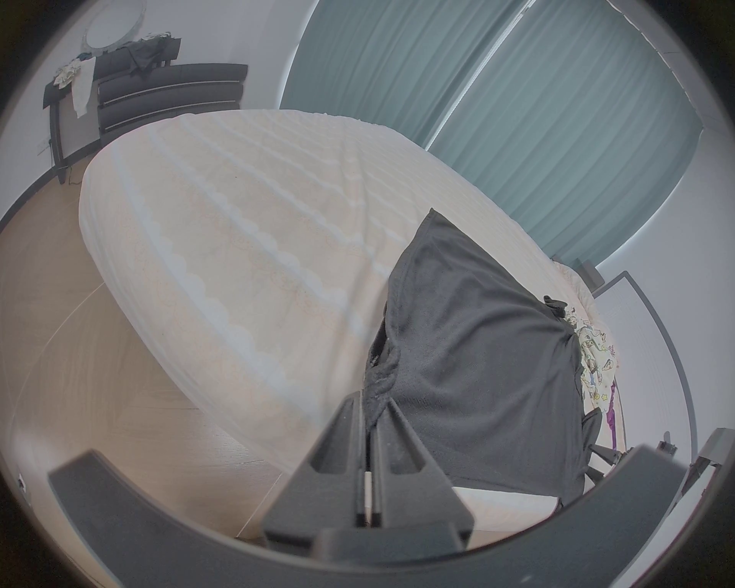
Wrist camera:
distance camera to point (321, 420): 12 centimeters.
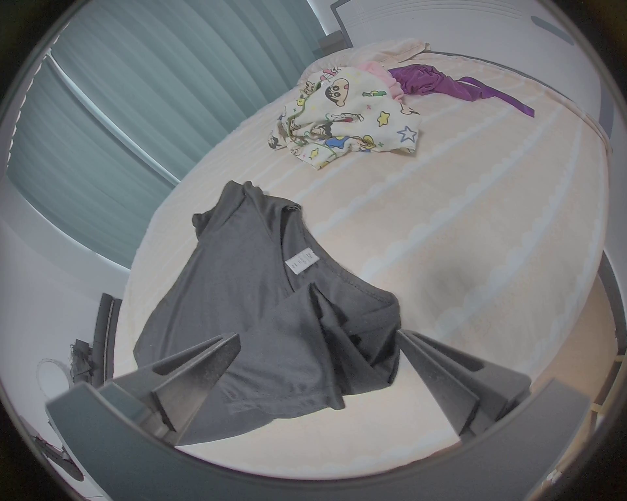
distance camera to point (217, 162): 63 centimeters.
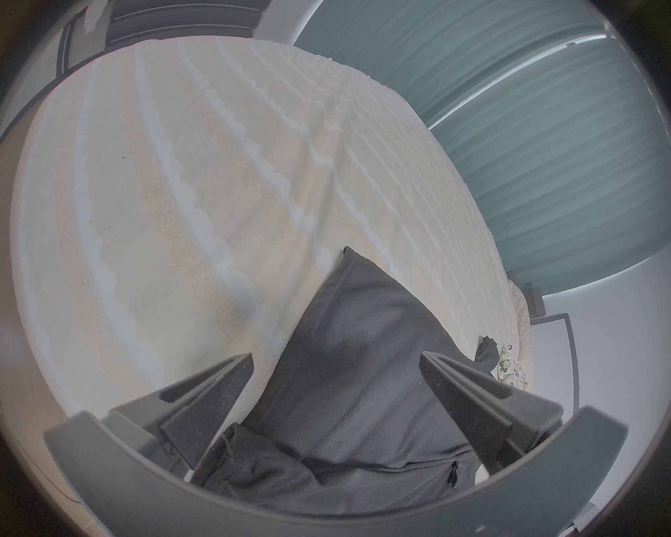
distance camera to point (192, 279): 10 centimeters.
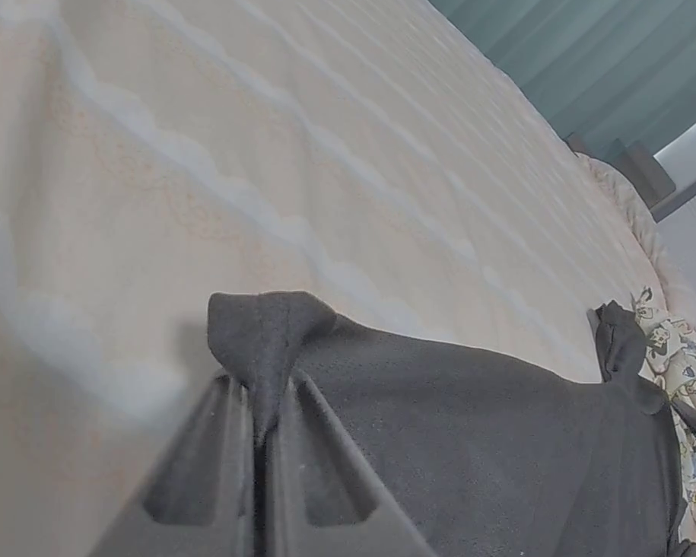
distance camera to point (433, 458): 15 centimeters.
